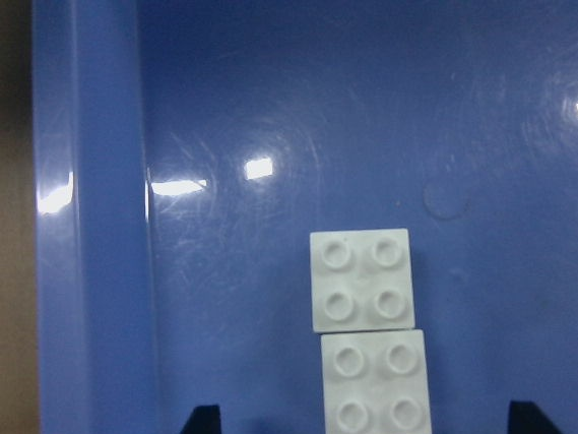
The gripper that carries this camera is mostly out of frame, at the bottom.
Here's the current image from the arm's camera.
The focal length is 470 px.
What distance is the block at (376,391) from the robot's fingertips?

25 millimeters from the fingertips.

